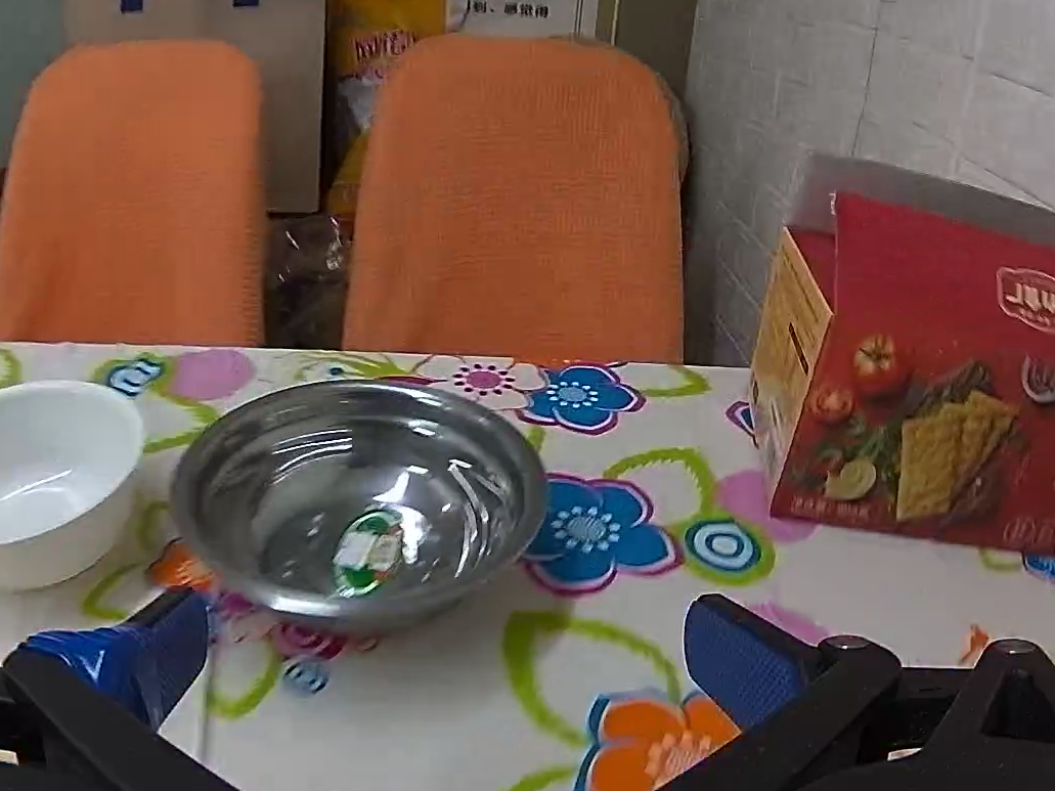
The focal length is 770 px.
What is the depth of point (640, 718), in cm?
25.5
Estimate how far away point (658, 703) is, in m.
0.26
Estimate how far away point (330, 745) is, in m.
0.24
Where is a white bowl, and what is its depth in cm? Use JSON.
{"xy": [18, 480], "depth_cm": 33.1}
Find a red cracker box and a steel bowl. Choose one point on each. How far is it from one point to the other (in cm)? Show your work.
Red cracker box: at (966, 378), depth ≈ 28.9 cm
Steel bowl: at (357, 499), depth ≈ 32.4 cm
Difference across the image ≈ 27.7 cm
Depth difference = 32.4 - 28.9 = 3.5 cm
Straight-line distance = √(difference across the image² + depth difference²) = √(27.7² + 3.5²) = 27.9 cm
